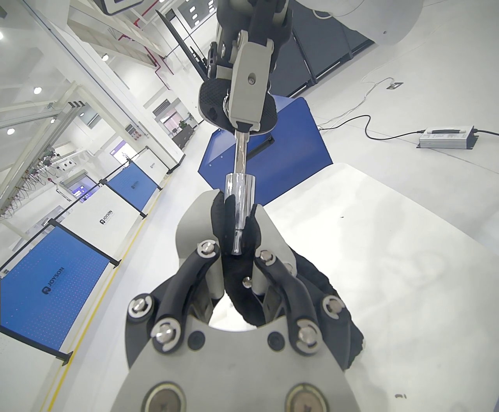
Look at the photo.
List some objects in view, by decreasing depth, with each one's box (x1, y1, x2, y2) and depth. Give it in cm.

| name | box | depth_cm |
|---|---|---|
| white barrier panel | [133, 150, 168, 185] | 559.0 |
| blue barrier panel | [108, 162, 157, 211] | 457.1 |
| white barrier panel | [62, 186, 139, 257] | 339.7 |
| blue box | [198, 96, 333, 206] | 61.8 |
| black cloth | [221, 197, 364, 367] | 10.9 |

